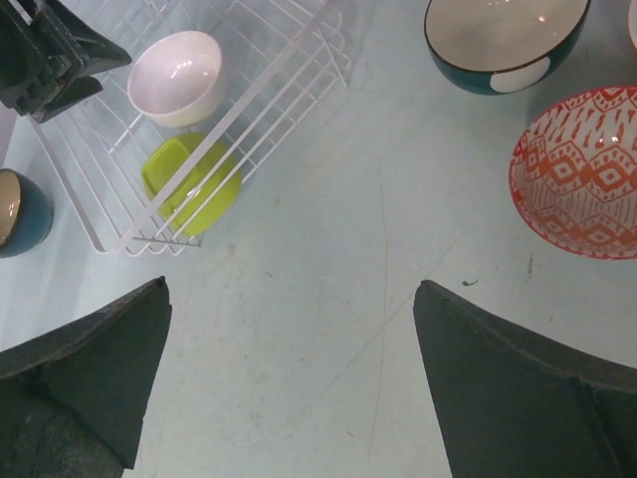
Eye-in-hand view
- distance from fingertips to the dark blue bowl @ <501, 42>: 33.6 cm.
- the lime green bowl @ <169, 156> approach depth from the gripper tips: 25.7 cm.
- the red-and-white patterned bowl @ <612, 166> horizontal offset from tool tip: Right: 23.3 cm.
- gap fingertips the white bowl @ <175, 82>: 40.9 cm.
- fingertip plane to the red-and-white patterned bowl @ <612, 166>: 15.3 cm.
- lateral correction for the lime green bowl @ <169, 156>: Left: 12.5 cm.
